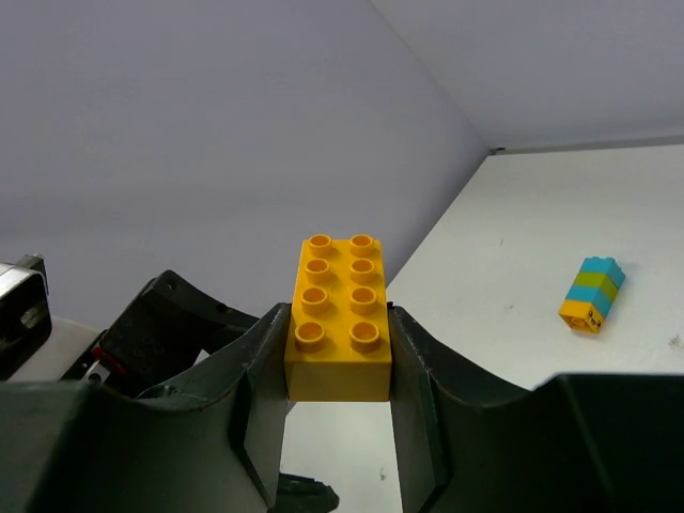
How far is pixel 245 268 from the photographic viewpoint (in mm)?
765

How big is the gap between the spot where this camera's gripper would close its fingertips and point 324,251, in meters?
0.03

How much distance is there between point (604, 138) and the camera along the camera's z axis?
2.164 ft

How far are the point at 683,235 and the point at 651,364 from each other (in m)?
0.16

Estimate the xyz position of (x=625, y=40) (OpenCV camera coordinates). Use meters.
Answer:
(0.350, -0.261, 0.506)

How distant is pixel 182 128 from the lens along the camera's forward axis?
68.6 cm

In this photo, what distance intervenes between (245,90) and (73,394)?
0.75 metres

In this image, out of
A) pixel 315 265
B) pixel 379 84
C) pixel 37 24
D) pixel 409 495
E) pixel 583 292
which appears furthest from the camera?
pixel 379 84

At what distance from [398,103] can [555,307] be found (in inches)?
19.54

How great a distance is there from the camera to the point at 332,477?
0.59 m

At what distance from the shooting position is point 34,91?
1.981 ft

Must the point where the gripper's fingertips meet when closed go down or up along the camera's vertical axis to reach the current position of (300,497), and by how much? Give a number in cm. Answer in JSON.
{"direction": "down", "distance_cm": 7.7}

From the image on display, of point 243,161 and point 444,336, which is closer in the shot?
point 444,336

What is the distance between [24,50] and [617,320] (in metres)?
0.84

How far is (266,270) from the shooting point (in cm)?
78.0

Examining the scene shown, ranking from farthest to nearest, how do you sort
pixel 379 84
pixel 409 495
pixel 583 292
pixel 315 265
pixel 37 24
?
pixel 379 84
pixel 37 24
pixel 583 292
pixel 315 265
pixel 409 495

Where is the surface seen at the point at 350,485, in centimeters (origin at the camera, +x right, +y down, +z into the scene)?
(1.6, 30.8, 55.7)

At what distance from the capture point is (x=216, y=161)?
0.71m

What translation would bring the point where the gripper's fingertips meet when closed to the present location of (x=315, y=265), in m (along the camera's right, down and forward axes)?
(-0.008, -0.017, 0.004)

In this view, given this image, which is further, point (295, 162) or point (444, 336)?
point (295, 162)

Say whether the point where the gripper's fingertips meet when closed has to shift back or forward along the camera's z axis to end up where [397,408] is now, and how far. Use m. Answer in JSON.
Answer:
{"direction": "back", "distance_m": 0.032}

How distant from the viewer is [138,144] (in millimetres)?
666

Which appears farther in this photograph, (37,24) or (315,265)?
(37,24)

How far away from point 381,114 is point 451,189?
0.22m

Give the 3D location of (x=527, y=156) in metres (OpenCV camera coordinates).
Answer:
(0.339, -0.176, 0.750)

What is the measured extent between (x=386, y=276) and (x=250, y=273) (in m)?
0.28

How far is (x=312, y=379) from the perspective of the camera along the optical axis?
0.12 metres
